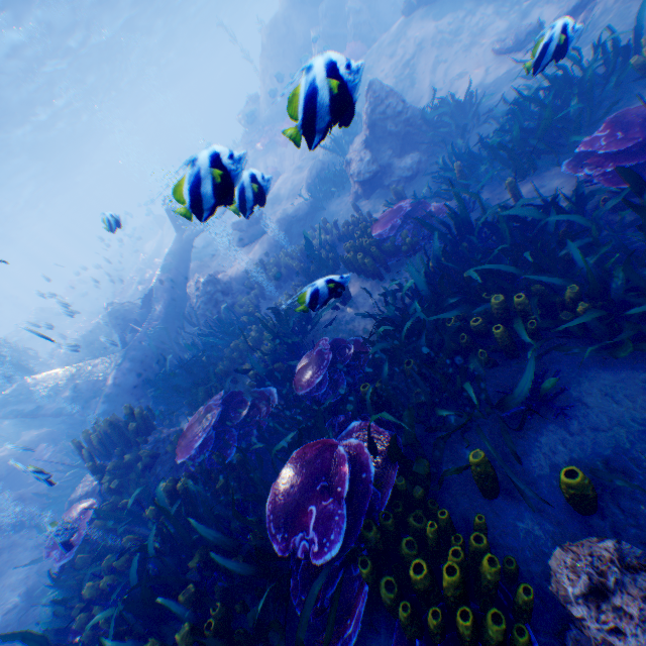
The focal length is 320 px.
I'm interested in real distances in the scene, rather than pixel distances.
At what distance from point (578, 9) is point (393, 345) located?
9.47 meters

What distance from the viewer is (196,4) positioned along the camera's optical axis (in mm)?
30828

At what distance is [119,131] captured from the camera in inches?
1864

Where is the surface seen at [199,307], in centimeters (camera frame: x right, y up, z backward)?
(-376, 48, -982)

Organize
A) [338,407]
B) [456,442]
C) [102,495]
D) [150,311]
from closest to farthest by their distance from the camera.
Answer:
[456,442] → [338,407] → [102,495] → [150,311]

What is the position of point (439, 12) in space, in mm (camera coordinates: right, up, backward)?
(4252, 11321, -11781)

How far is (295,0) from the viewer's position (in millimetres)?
18906

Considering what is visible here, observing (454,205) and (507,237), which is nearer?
(507,237)

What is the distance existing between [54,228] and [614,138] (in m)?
94.6

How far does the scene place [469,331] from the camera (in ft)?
14.3

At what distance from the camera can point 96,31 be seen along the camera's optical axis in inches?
841

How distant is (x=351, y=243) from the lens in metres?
6.71

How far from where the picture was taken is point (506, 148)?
5645 mm

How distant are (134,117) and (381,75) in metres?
50.4

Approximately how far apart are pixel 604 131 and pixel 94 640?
28.8 ft

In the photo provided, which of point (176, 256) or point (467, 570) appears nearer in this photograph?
point (467, 570)

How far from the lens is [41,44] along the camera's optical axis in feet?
59.6

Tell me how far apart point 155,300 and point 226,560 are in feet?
33.0

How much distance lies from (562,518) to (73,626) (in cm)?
578

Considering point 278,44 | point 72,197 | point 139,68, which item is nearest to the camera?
point 278,44

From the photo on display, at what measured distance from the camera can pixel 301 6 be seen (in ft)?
62.4

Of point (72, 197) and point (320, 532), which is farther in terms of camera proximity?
point (72, 197)

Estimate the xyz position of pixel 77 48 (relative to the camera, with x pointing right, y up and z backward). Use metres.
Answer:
(-16.17, 18.03, -21.25)
